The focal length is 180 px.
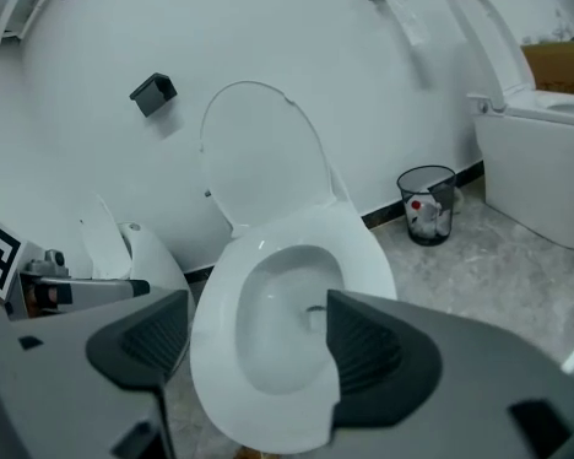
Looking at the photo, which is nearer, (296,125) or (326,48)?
(296,125)

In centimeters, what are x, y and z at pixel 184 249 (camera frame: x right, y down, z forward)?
(-60.7, 13.6, 100.7)

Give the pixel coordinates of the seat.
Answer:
(227, 362)

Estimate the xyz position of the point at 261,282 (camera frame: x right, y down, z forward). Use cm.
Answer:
(-6.0, 13.3, 45.5)

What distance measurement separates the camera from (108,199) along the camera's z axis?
32.12 inches

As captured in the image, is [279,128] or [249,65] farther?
[249,65]

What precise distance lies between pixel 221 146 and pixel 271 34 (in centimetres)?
54.1

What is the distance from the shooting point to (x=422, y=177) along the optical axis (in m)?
0.761

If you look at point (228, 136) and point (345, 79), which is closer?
point (228, 136)

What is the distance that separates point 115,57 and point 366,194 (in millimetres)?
1437

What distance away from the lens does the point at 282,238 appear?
45.6 centimetres

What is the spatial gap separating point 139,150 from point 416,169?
1.325 meters

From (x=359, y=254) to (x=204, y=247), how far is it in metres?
0.904

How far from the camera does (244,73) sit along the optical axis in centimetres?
57.0

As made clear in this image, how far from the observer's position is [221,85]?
0.586m

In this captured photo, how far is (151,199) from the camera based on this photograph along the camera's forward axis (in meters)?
0.831

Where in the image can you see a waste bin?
[423,201]

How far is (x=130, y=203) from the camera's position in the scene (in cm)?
83.5

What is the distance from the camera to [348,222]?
0.385m
